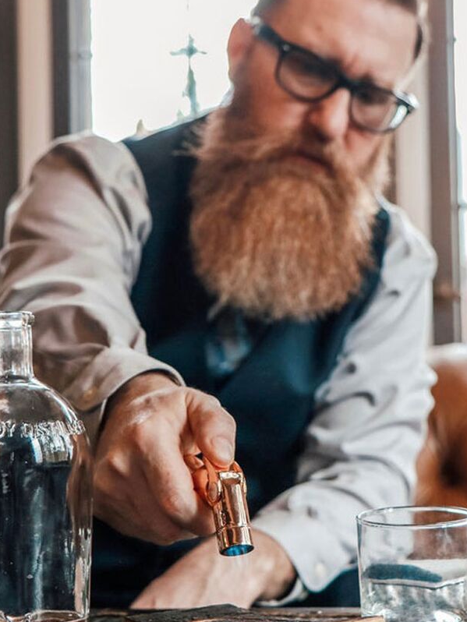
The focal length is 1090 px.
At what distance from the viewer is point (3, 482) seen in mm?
589

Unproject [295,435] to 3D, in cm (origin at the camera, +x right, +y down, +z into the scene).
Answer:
(6, 12, 106)

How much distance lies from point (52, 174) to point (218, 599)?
479 mm

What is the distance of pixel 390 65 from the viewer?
1.20 m

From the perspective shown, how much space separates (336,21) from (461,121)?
36 cm

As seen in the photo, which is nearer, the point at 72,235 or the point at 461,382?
the point at 72,235

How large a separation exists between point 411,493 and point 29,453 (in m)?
0.66

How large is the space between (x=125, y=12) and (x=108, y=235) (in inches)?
13.4

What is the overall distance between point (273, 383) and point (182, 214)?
197 millimetres

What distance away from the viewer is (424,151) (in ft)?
4.72

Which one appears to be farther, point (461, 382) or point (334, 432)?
point (461, 382)

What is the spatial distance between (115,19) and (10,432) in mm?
799

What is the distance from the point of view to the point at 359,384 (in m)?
1.11

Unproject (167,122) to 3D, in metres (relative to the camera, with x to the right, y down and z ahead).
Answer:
(-0.07, -0.21, 1.20)

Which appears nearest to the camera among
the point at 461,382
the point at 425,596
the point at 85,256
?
the point at 425,596

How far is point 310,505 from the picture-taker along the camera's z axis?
1039 millimetres

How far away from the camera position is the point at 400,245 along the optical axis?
1219 millimetres

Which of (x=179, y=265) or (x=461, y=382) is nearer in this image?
(x=179, y=265)

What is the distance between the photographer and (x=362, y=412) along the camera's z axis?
3.65ft

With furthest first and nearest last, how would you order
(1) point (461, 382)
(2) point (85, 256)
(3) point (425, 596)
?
(1) point (461, 382), (2) point (85, 256), (3) point (425, 596)

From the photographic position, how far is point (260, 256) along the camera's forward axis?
3.69 feet

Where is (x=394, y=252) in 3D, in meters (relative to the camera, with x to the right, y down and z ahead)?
(0.18, -0.06, 1.21)

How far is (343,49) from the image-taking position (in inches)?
44.5
